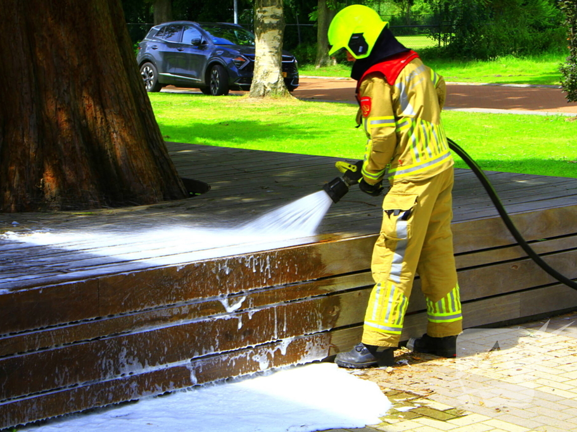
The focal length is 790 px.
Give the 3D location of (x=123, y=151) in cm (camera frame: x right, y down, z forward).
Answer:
(-115, -45, 551)

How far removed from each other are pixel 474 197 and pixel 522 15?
20557 mm

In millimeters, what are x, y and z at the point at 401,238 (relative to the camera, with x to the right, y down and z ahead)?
(568, 114, 3974)

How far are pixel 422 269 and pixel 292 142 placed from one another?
7465 mm

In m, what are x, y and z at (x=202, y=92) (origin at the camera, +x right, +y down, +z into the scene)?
(-2.24, -3.25, 20.67)

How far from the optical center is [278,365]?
13.3 feet

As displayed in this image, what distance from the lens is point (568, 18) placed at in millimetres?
13423

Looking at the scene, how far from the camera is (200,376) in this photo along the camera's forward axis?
12.4ft

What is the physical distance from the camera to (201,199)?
5.58 meters

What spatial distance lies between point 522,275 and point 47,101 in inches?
129

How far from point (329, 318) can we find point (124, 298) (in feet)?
3.93

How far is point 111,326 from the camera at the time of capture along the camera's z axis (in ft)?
11.3

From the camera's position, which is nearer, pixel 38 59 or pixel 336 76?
pixel 38 59

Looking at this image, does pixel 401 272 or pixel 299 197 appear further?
pixel 299 197

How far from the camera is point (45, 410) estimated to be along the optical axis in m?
3.32

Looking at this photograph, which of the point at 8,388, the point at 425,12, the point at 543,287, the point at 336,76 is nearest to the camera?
the point at 8,388

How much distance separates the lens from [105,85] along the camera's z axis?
5416mm

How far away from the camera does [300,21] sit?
3820cm

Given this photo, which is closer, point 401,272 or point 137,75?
point 401,272

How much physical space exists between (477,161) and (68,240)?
628cm

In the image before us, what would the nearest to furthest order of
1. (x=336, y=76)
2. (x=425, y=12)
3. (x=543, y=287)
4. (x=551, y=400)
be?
(x=551, y=400)
(x=543, y=287)
(x=336, y=76)
(x=425, y=12)

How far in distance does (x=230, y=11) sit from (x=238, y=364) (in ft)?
126

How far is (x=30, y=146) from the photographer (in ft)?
16.9
